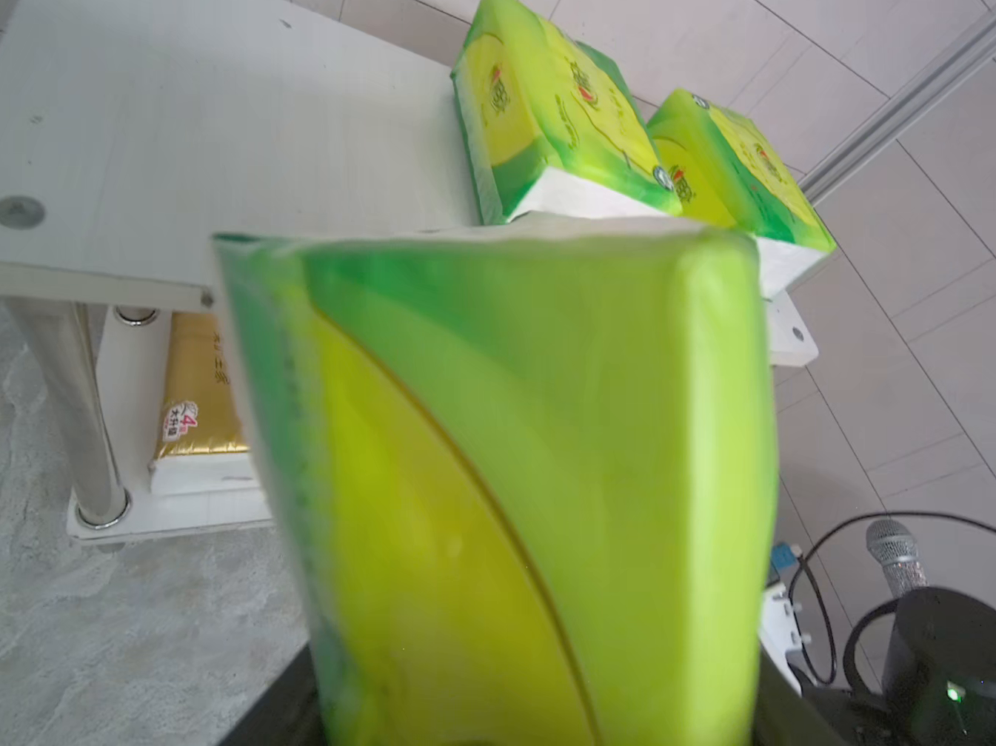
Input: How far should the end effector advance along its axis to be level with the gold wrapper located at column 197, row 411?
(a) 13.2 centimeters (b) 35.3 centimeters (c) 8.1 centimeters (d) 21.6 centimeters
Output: (d)
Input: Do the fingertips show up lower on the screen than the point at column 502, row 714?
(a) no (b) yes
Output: (a)
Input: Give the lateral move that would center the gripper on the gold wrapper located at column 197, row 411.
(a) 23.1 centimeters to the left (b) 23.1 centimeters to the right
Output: (a)
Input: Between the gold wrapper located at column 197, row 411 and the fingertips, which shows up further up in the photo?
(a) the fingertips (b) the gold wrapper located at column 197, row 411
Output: (b)
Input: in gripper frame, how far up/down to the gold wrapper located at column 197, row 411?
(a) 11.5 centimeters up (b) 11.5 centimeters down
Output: (b)
